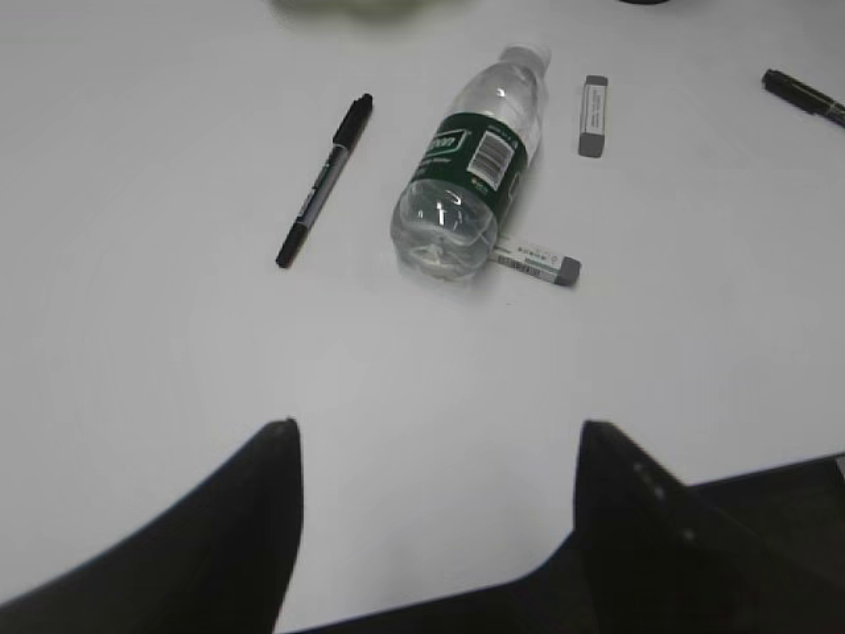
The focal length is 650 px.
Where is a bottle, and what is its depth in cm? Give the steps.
Pixel: (472, 185)
Endpoints: (430, 141), (522, 179)
Size in the image = sqrt((522 - 430)^2 + (179 - 141)^2) = 100 px
Physical size ≈ 5.7 cm
Depth = focal length * physical size / size in the image = 650 * 5.7 / 100 = 37.0 cm
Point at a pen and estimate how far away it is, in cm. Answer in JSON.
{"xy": [325, 177], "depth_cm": 40.6}
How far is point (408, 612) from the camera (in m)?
0.30
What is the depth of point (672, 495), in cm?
9.0
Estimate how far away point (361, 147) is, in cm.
42.9
